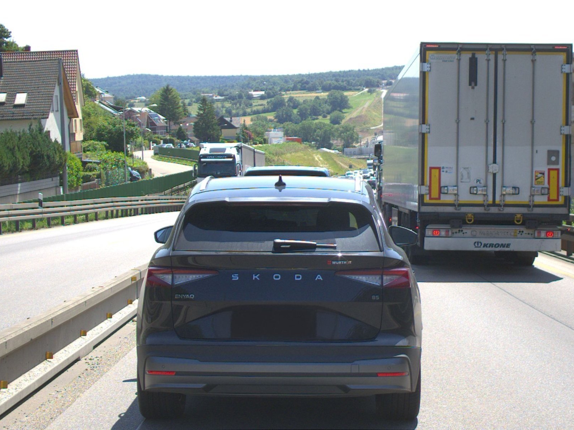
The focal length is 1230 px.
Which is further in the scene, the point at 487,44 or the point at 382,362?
the point at 487,44

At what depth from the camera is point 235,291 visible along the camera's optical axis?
697 cm

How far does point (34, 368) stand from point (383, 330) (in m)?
3.31

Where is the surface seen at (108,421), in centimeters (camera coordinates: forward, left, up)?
(815, 118, -136)

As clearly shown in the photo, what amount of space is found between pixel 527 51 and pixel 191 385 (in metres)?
14.8

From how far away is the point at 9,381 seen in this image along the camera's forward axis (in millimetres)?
8447

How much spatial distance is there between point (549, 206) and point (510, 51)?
8.69ft

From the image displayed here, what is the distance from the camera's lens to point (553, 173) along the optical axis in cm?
2053

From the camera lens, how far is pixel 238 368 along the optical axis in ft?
23.1

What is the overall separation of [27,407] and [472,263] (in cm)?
1669

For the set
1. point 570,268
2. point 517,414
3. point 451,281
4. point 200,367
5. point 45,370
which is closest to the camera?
point 200,367

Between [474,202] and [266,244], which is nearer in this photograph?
[266,244]

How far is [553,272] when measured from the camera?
22.2 meters

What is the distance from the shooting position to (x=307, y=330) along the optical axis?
276 inches

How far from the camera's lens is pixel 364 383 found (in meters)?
6.93

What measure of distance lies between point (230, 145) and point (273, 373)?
67.4 m

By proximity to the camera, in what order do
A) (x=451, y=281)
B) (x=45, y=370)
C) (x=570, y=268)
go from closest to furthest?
(x=45, y=370)
(x=451, y=281)
(x=570, y=268)

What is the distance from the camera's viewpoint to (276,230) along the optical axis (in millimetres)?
7134

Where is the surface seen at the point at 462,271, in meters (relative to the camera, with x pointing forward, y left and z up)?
(22.21, -3.18, -1.01)

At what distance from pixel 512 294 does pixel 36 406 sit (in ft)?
33.3

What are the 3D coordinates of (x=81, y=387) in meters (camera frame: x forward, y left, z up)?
(9.59, 1.60, -1.33)

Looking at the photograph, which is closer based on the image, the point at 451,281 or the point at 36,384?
the point at 36,384

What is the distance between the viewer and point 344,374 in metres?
6.84
